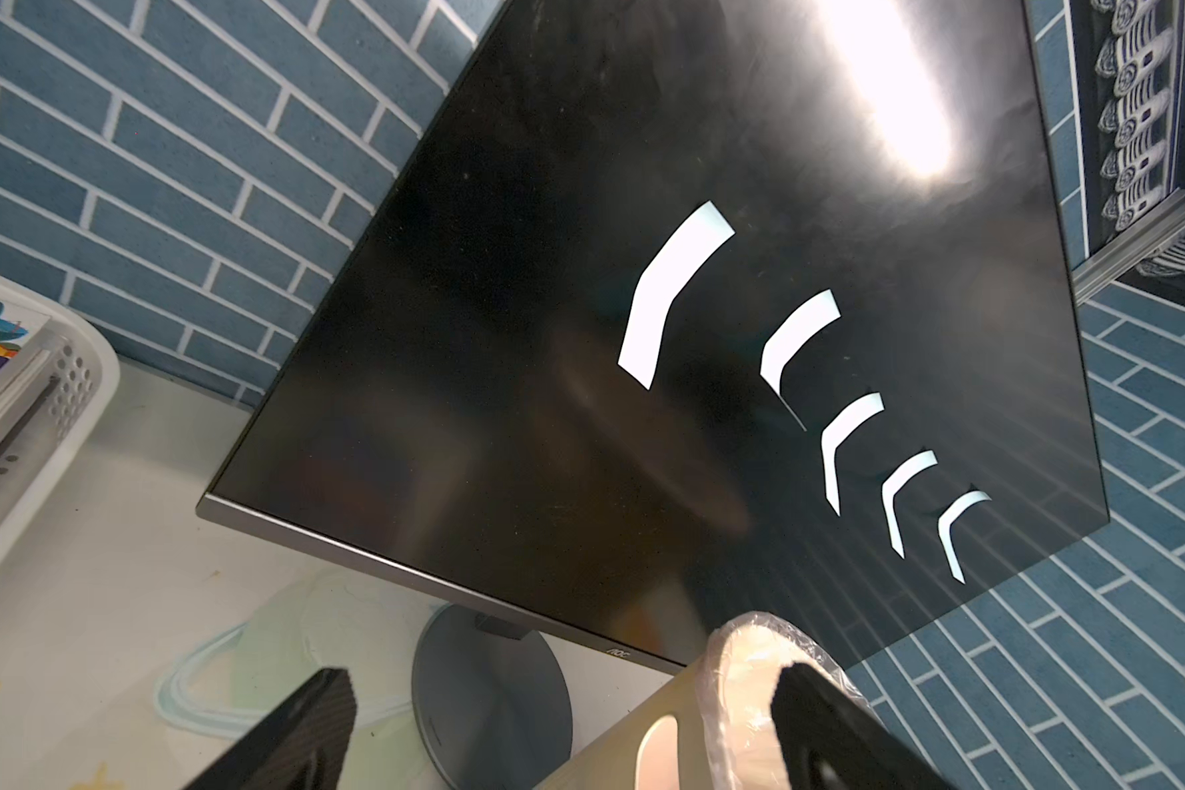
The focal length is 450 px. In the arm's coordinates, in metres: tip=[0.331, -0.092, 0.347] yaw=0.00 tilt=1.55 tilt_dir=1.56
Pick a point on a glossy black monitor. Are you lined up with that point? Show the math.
Glossy black monitor: at (681, 375)
Spot straight below the gripper: below the image
Error right in the image ≈ 0.044 m
Error up in the image ≈ 0.146 m
Image right, in the arm's axes = (cos(yaw), sin(yaw)) = (cos(0.00), sin(0.00)) = (1.000, 0.000)
Image up, in the arm's axes = (-sin(yaw), cos(yaw)) = (0.000, 1.000)
Move = error right × image right + error up × image up = 0.044 × (1.000, 0.000) + 0.146 × (0.000, 1.000) = (0.044, 0.146) m
New position = tip + move = (0.331, -0.092) + (0.044, 0.146) = (0.375, 0.054) m
Distance to move = √(0.044² + 0.146²) = 0.152 m
Lined up (within 0.02 m)? 0.152 ≥ 0.02, so no
